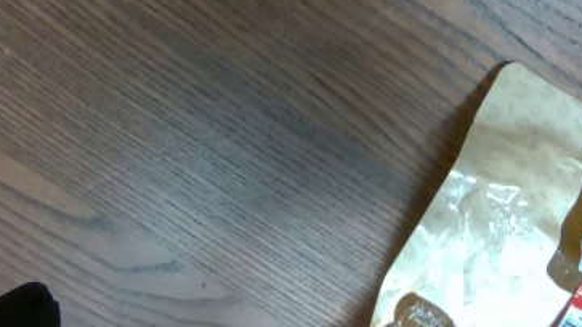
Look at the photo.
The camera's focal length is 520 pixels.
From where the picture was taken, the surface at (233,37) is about 20cm away.
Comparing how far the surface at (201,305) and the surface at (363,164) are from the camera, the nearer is the surface at (363,164).
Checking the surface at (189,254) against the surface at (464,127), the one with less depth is the surface at (464,127).
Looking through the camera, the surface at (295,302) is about 24cm away.
